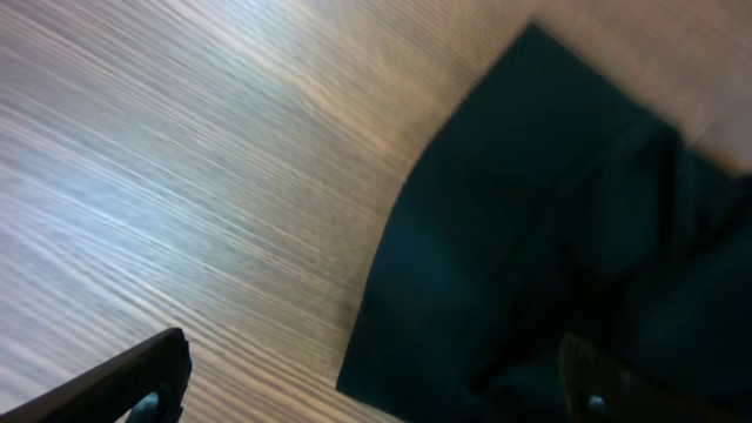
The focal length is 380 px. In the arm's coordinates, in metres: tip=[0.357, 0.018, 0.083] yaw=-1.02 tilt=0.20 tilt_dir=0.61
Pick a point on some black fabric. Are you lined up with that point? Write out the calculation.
Black fabric: pixel (570, 228)
Spot straight below the gripper: (377, 230)
Offset right in the picture ≈ 0.095 m
Offset up in the picture ≈ 0.002 m
Picture right, in the arm's axes = (cos(yaw), sin(yaw)) = (cos(-1.02), sin(-1.02)) = (0.523, -0.852)
Picture up, in the arm's axes = (-sin(yaw), cos(yaw)) = (0.852, 0.523)
Move = offset right × picture right + offset up × picture up = 0.095 × (0.523, -0.852) + 0.002 × (0.852, 0.523) = (0.051, -0.080) m
New position = tip + move = (0.357, 0.018) + (0.051, -0.080) = (0.408, -0.062) m
Distance to move = √(0.051² + (-0.080)²) = 0.095 m
Lined up (within 0.02 m)? 0.095 ≥ 0.02, so no
